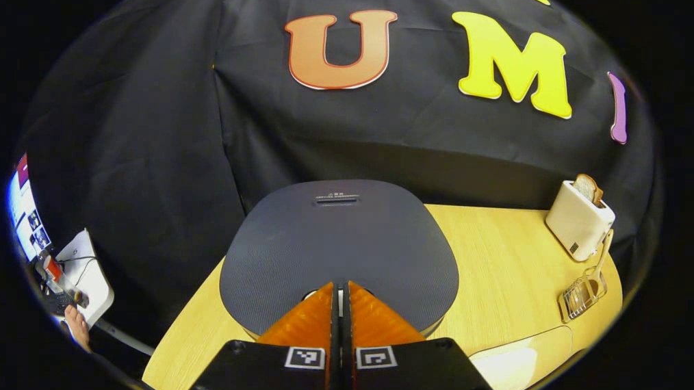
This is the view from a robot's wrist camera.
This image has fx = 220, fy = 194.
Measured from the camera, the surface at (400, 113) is 19 inches away.
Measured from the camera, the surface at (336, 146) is 22 inches away.
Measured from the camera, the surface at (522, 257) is 14 inches away.
